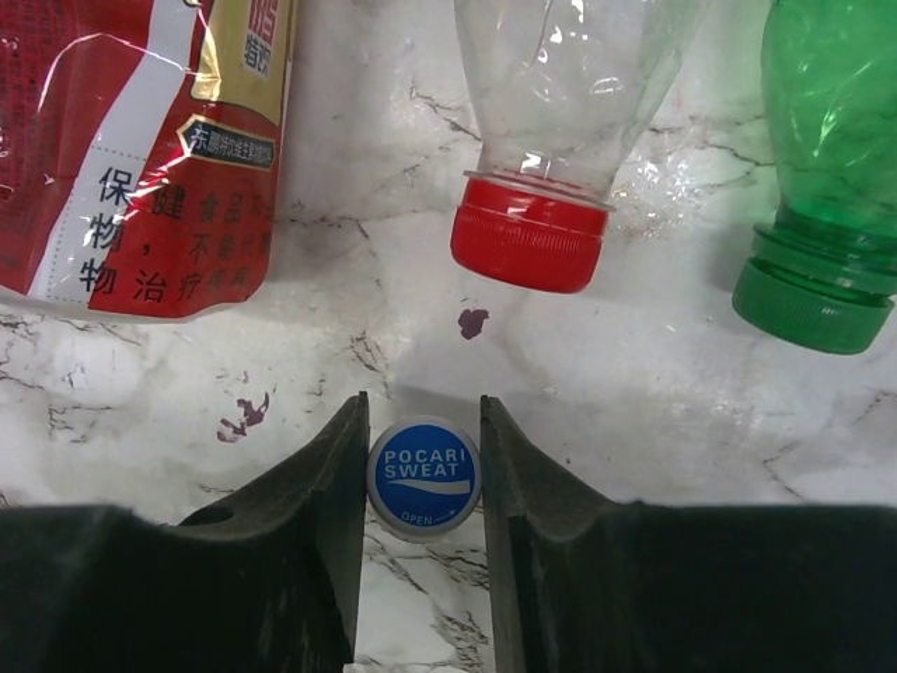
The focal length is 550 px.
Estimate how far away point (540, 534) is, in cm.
6.1
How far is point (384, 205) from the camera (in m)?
0.153
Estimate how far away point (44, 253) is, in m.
0.105
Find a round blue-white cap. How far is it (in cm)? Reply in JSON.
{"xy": [425, 484], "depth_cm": 13.2}
